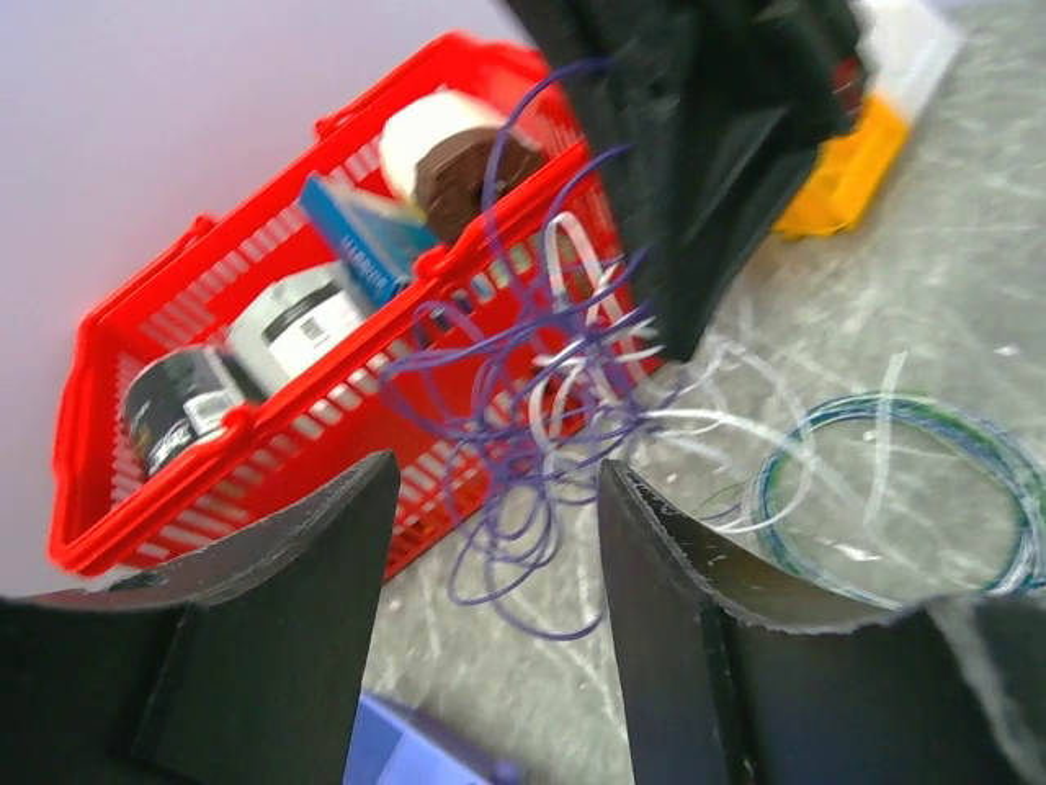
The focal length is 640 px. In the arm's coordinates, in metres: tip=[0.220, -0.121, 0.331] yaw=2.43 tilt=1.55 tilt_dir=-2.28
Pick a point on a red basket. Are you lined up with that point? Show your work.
Red basket: pixel (281, 448)
Where the gripper would land, going straight down: (767, 733)
Gap right in the image ≈ -0.229 m
Gap up in the image ≈ 0.147 m
Image right, in the arm's axes = (cos(yaw), sin(yaw)) = (cos(2.43), sin(2.43)) = (-0.757, 0.653)
Image up, in the arm's axes = (-sin(yaw), cos(yaw)) = (-0.653, -0.757)
Move = gap right × image right + gap up × image up = -0.229 × (-0.757, 0.653) + 0.147 × (-0.653, -0.757) = (0.077, -0.261) m
Target = tip + move = (0.220, -0.121) + (0.077, -0.261) = (0.297, -0.382) m
Distance to move = √(0.077² + (-0.261)²) = 0.272 m
Lined up (within 0.02 m)? 0.272 ≥ 0.02, so no
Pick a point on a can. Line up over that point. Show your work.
Can: pixel (180, 399)
Where the gripper would land, going straight down: (767, 733)
Gap right in the image ≈ -0.289 m
Gap up in the image ≈ 0.179 m
Image right, in the arm's axes = (cos(yaw), sin(yaw)) = (cos(2.43), sin(2.43)) = (-0.757, 0.653)
Image up, in the arm's axes = (-sin(yaw), cos(yaw)) = (-0.653, -0.757)
Move = gap right × image right + gap up × image up = -0.289 × (-0.757, 0.653) + 0.179 × (-0.653, -0.757) = (0.102, -0.324) m
Target = tip + move = (0.220, -0.121) + (0.102, -0.324) = (0.322, -0.445) m
Distance to move = √(0.102² + (-0.324)²) = 0.340 m
Lined up before moving (within 0.02 m)? 0.340 ≥ 0.02, so no
